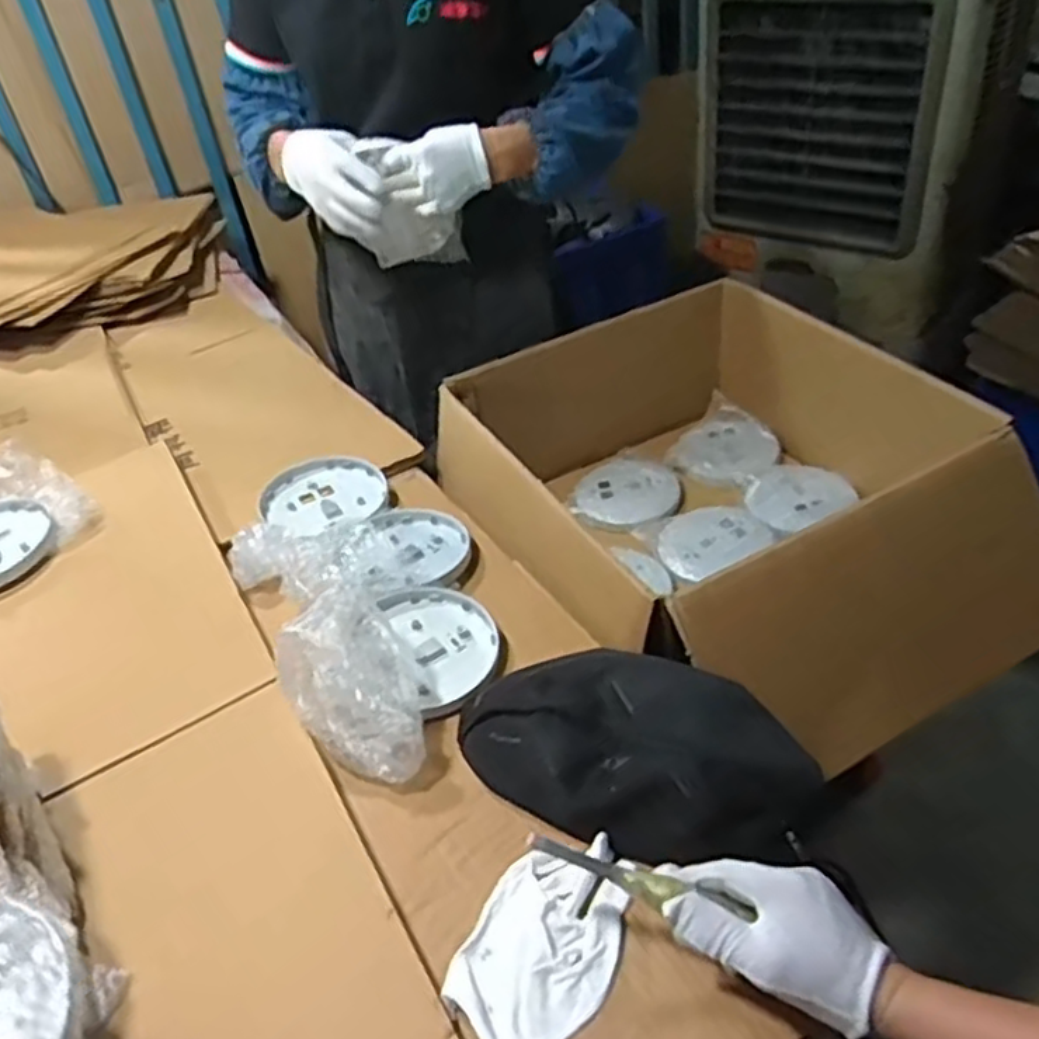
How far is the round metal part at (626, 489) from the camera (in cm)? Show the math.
Endpoints: (571, 495), (682, 494)
Real size ~ 14.7 cm
Apparent size = sqrt((682 - 571)**2 + (495 - 494)**2) = 111 px
Focal length ~ 860 px
Distance = focal length * real size / apparent size = 860 * 14.7 / 111 = 113.9 cm
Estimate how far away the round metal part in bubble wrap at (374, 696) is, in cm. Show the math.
Endpoints: (274, 651), (501, 651)
Real size ~ 18.9 cm
Apparent size = 501 - 274 = 227 px
Distance = focal length * real size / apparent size = 860 * 18.9 / 227 = 71.6 cm
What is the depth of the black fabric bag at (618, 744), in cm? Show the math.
Endpoints: (470, 700), (811, 813)
Real size ~ 26.7 cm
Apparent size = sqrt((811 - 470)**2 + (813 - 700)**2) = 359 px
Distance = focal length * real size / apparent size = 860 * 26.7 / 359 = 64.0 cm
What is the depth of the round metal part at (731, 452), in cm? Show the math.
Endpoints: (668, 452), (781, 451)
Real size ~ 15.6 cm
Apparent size = sqrt((781 - 668)**2 + (452 - 451)**2) = 113 px
Distance = focal length * real size / apparent size = 860 * 15.6 / 113 = 118.7 cm
